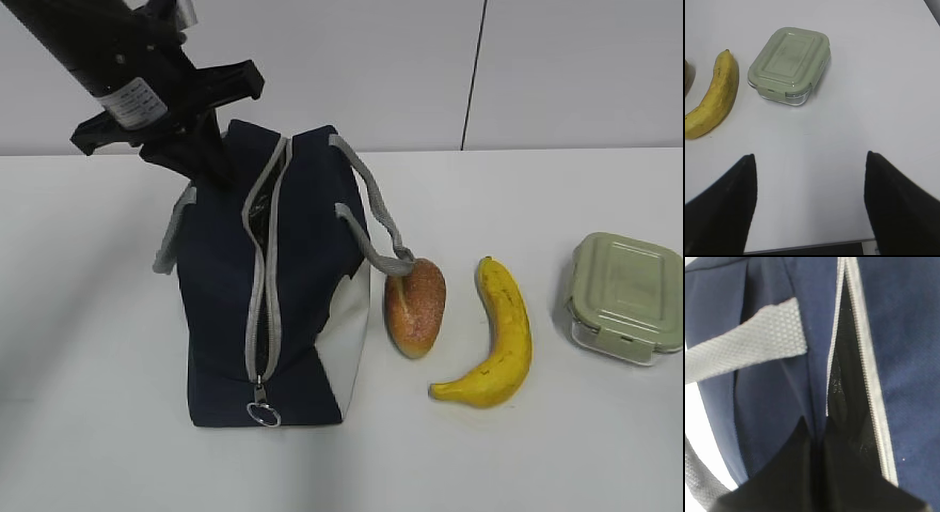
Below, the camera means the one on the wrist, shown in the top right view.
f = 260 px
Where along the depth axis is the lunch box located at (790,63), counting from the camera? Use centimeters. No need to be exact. Approx. 39 cm
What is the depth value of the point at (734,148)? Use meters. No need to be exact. Approx. 0.39 m
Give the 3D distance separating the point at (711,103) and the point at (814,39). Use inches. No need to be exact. Approx. 8 in
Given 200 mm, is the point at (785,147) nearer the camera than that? No
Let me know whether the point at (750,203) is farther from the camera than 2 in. Yes
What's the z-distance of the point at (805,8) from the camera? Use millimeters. Approx. 569 mm
